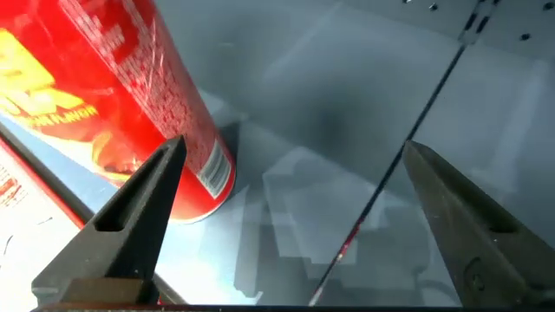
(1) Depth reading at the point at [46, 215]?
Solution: Approximately 20.8 cm.
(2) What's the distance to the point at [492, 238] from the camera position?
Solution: Approximately 7.3 cm.
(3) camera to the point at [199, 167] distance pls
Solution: Approximately 15.9 cm.
